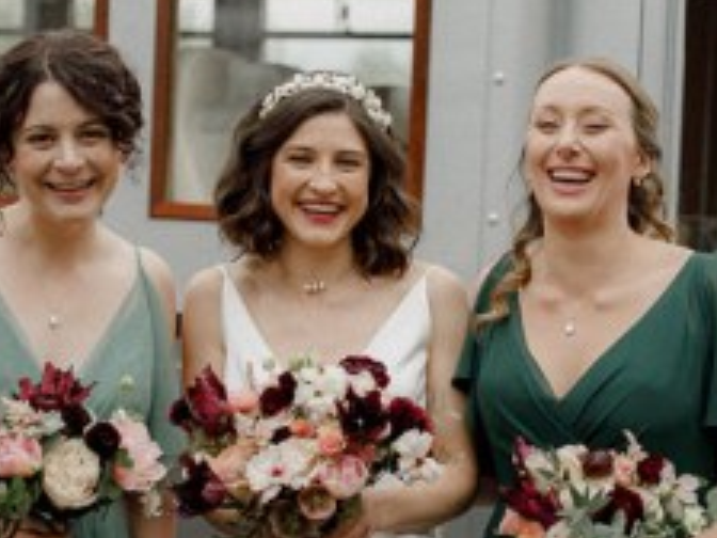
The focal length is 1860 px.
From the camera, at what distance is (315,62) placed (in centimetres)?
496

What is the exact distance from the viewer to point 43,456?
9.81 feet

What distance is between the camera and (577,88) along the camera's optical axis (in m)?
3.36

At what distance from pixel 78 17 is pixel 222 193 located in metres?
1.82

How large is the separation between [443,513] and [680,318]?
56cm

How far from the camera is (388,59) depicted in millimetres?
4852

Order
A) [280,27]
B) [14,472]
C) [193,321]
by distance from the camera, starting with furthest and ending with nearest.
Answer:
[280,27] → [193,321] → [14,472]

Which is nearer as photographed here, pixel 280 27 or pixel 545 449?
pixel 545 449

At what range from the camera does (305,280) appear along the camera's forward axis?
3.54 meters

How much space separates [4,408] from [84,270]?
48 cm

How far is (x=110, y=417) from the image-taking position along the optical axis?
3148mm

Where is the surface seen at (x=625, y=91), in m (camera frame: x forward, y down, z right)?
(3.39, -0.32, 0.49)

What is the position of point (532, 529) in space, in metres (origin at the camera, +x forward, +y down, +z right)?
(3.04, 0.43, 0.28)

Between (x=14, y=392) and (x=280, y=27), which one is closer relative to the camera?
(x=14, y=392)

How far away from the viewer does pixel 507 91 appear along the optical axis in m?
4.66

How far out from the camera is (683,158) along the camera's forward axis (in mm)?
4842

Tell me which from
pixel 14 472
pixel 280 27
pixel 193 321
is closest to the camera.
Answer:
pixel 14 472

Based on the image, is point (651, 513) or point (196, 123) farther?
point (196, 123)

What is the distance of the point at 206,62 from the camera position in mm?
5057

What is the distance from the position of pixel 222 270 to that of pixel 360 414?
0.67 metres

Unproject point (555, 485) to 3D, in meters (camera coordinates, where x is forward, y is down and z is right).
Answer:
(3.08, 0.36, 0.32)

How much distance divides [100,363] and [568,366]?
841 millimetres
